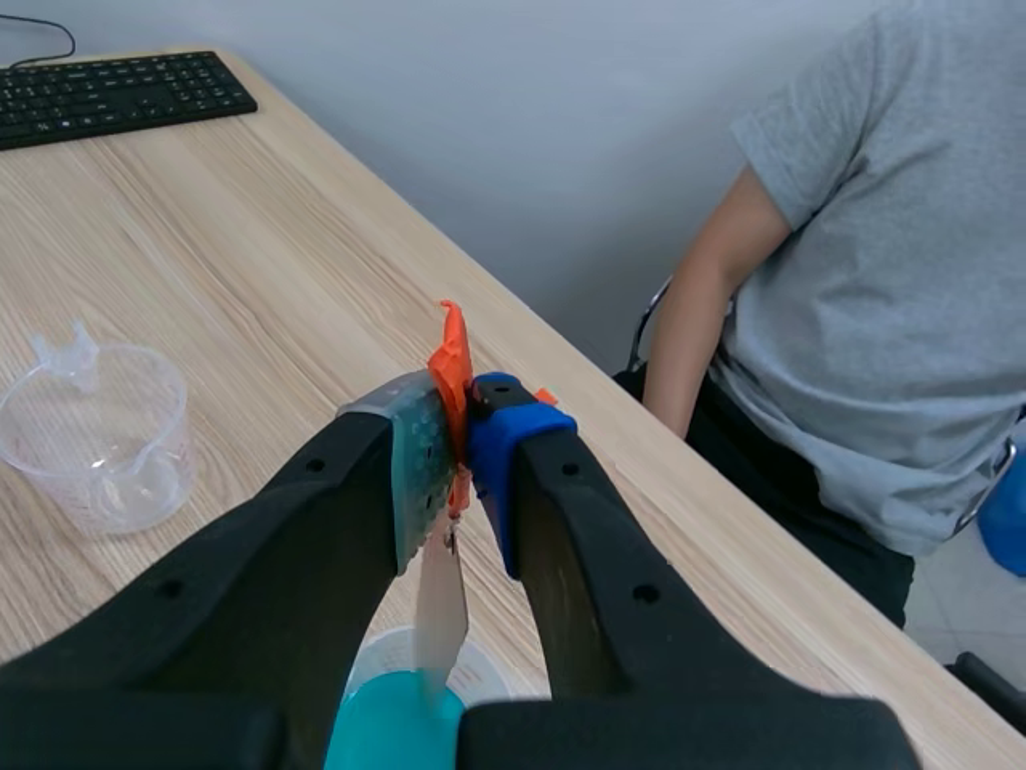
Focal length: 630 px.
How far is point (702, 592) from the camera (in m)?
0.46
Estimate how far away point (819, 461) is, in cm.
70.3
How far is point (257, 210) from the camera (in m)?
0.61
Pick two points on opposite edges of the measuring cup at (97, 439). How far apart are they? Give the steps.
Real span ~ 9.9 cm
Edges: (62, 507), (146, 348)
Span in the image = sqrt((146 - 62)**2 + (507 - 348)**2) = 180 px
